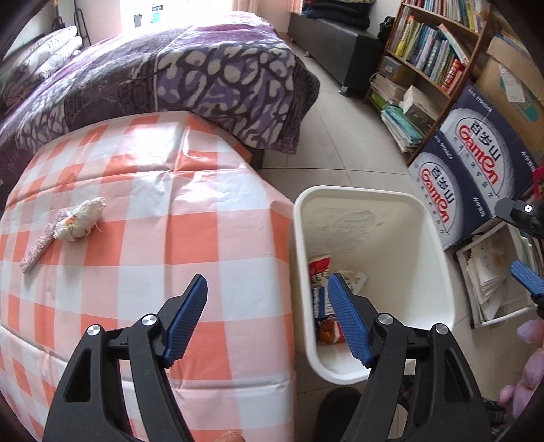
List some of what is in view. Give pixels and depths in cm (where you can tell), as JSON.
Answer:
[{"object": "bookshelf", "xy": [432, 51]}, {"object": "pinkish knitted strip", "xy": [37, 248]}, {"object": "desk", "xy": [143, 245], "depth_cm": 19.0}, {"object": "bed", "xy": [190, 78], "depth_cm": 30.1}, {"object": "white trash bin", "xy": [432, 258], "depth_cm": 23.6}, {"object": "crumpled white wad", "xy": [82, 221]}]

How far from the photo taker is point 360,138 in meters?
0.743

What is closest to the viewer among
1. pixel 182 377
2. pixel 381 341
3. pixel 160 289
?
pixel 381 341

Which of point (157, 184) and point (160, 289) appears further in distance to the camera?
point (157, 184)

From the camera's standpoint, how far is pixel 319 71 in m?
1.094

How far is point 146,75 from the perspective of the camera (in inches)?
10.86

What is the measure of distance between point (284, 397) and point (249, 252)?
145 millimetres

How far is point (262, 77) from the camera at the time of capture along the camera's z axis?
311mm

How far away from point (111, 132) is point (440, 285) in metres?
0.582

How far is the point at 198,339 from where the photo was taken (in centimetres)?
15.7

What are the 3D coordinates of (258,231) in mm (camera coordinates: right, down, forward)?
(-10, 6, 212)

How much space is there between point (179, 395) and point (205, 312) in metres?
0.089

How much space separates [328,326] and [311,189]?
0.875 ft

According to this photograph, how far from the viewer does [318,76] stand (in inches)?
40.74

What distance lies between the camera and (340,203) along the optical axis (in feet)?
0.873

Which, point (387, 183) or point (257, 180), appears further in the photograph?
point (387, 183)

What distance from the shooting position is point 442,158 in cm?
50.0

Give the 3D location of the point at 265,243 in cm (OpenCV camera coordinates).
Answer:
(-0.3, 1.8, 20.7)
